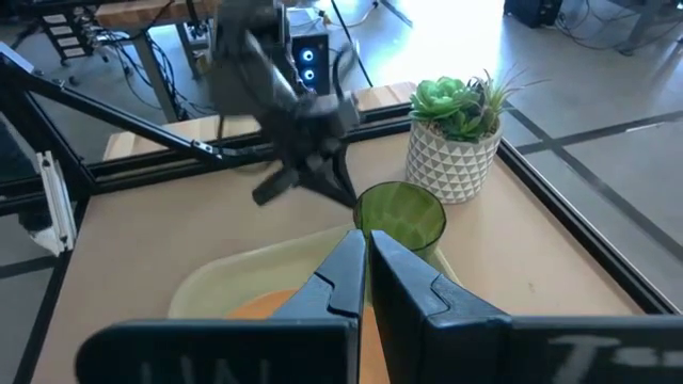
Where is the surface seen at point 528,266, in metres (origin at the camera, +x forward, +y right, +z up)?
(0.481, 0.265, -0.104)

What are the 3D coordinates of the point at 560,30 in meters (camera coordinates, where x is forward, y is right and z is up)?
(3.288, 2.128, 1.554)

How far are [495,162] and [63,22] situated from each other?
1.75m

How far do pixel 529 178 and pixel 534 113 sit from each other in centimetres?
210.9

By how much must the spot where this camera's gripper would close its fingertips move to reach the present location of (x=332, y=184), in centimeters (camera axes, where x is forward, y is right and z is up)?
(30.2, -1.9, 2.8)

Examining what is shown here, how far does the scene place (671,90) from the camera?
249.4 centimetres

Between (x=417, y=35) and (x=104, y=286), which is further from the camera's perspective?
(x=417, y=35)

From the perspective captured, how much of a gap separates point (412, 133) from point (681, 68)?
345.9 cm

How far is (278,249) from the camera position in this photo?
0.50m

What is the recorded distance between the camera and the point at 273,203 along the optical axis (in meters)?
0.58

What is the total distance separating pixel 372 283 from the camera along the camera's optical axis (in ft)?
0.31

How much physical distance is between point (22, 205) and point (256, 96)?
0.56 meters

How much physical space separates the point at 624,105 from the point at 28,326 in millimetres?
3186

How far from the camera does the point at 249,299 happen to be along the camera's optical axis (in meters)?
0.46

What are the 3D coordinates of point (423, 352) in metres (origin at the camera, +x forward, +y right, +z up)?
(0.061, 0.015, -0.029)

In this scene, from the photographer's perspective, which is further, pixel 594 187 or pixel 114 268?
pixel 594 187

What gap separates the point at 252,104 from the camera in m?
0.32

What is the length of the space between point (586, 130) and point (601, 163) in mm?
326

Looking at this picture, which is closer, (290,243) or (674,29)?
(290,243)

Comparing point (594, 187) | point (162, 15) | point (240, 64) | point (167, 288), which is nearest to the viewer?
point (240, 64)

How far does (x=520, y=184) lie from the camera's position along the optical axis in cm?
59.2

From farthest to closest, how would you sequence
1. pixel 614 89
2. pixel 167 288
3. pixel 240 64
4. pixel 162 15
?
pixel 614 89, pixel 162 15, pixel 167 288, pixel 240 64

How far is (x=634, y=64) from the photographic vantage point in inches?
109.20

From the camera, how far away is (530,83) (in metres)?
2.58

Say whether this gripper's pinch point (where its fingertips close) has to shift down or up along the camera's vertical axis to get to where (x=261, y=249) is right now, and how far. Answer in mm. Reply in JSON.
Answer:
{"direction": "down", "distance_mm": 63}

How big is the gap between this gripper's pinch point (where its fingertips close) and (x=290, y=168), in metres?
0.26

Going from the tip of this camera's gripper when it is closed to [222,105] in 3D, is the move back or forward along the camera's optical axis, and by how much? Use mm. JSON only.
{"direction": "forward", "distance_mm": 207}
